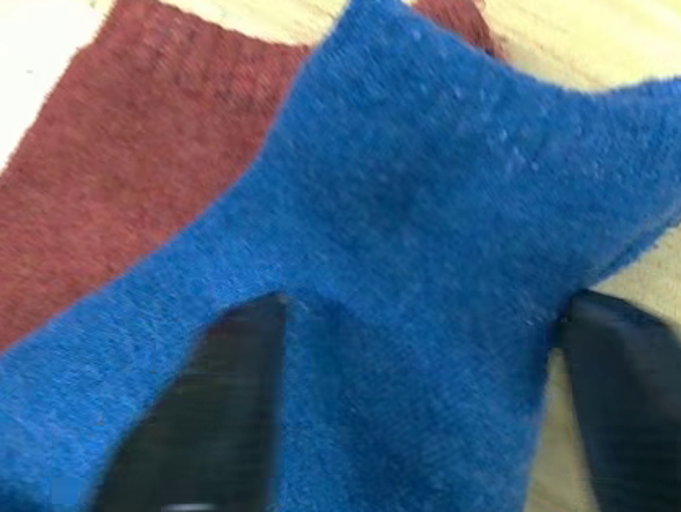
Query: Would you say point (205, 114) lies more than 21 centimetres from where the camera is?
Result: No.
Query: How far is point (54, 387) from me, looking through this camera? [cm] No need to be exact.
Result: About 10 centimetres.
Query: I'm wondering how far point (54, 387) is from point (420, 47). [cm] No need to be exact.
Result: About 7 centimetres.
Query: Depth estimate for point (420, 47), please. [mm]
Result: About 87 millimetres.
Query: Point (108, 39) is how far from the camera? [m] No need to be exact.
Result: About 0.12 metres.
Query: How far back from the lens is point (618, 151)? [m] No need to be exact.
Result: About 0.08 metres.
